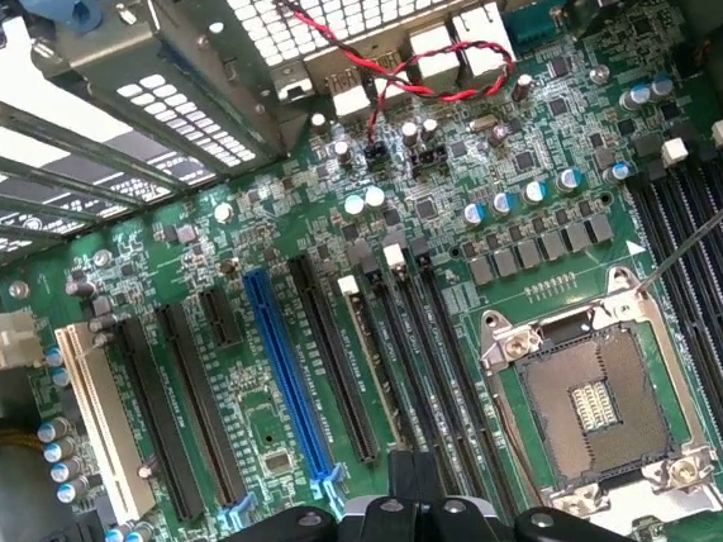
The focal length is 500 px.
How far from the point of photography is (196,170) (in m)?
0.204

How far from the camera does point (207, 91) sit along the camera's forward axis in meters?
0.143

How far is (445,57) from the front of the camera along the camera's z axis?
0.186 metres

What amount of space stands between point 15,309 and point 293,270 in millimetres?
132

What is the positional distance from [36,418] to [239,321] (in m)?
0.103

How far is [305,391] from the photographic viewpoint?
21.3cm

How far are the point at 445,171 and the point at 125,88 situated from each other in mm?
129

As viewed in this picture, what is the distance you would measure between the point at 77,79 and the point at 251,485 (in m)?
0.171

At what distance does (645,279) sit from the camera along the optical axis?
0.668 ft

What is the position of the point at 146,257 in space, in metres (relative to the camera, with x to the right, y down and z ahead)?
(-0.096, -0.006, 0.224)

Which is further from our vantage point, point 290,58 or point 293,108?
point 293,108

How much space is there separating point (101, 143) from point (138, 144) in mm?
12

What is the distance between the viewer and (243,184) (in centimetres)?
22.1

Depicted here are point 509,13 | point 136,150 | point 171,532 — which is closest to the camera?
point 136,150

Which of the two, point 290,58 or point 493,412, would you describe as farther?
point 493,412

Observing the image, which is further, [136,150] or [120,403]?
[120,403]

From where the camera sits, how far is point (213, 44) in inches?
6.09

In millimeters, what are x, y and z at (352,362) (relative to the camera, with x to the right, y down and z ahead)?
(-4, 40, 215)

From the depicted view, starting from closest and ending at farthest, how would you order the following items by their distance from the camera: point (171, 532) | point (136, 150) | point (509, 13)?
point (136, 150) < point (509, 13) < point (171, 532)

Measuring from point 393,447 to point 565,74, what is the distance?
175 millimetres

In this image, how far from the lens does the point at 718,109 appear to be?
203 millimetres

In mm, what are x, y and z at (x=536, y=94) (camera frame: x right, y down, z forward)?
(74, -75, 210)

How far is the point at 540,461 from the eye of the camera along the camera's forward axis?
205mm
